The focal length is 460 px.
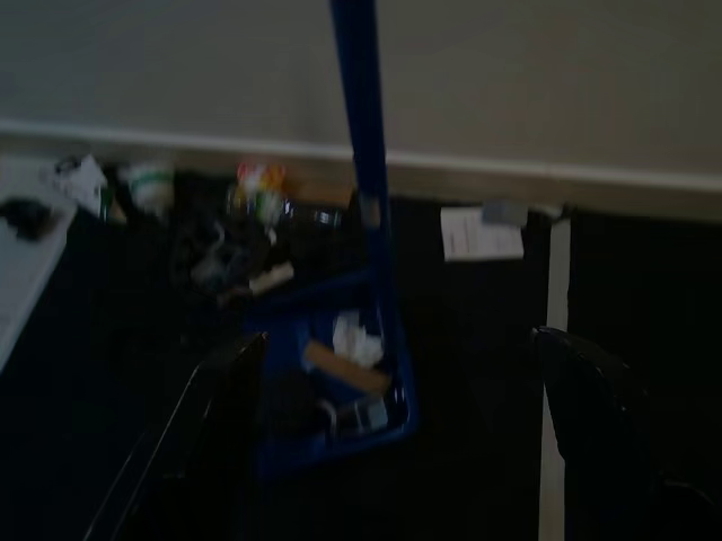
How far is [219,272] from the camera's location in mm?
788

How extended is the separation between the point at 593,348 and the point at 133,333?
0.828 m

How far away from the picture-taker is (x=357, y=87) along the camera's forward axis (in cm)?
23.4

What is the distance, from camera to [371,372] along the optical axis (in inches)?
27.54

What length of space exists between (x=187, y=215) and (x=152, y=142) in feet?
0.490

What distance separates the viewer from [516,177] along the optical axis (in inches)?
29.60

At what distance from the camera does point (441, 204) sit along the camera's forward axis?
834 mm

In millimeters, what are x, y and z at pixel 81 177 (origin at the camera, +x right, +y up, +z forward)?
(-549, 172, 903)

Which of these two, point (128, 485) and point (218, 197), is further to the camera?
point (218, 197)

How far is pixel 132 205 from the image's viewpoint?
2.907 feet

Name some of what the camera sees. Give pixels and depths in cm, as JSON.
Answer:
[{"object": "blue handle", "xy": [368, 159], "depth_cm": 28.6}]

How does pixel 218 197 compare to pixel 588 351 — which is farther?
pixel 218 197

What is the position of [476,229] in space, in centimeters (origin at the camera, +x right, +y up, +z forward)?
(20.7, 6.1, 80.0)

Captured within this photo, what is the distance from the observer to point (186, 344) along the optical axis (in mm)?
769

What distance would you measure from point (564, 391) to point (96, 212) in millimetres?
932

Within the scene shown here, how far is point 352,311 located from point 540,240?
344mm

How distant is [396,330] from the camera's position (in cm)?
59.2

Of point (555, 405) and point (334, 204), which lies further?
point (334, 204)
